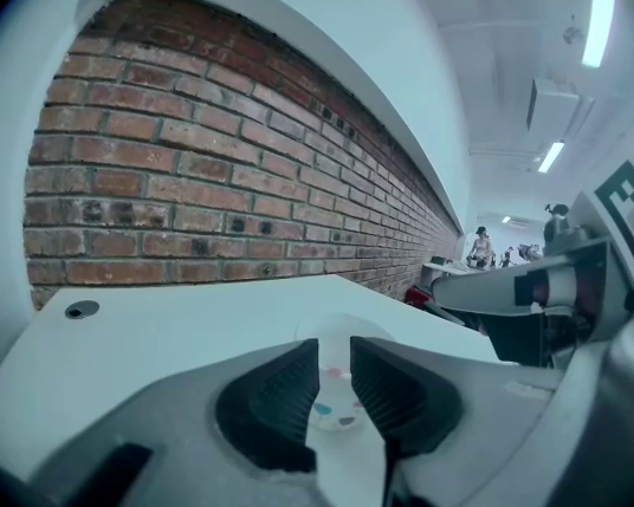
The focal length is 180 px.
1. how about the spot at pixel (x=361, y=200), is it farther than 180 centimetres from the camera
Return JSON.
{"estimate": false}
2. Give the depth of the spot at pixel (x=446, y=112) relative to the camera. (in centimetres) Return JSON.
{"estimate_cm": 101.4}
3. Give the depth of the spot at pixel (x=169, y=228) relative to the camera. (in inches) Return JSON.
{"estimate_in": 12.6}
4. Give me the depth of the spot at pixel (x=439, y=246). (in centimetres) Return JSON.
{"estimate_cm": 206.0}
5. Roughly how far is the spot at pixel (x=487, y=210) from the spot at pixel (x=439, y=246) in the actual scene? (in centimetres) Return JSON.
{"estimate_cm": 265.1}
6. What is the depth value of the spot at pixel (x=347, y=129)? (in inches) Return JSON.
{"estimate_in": 23.0}
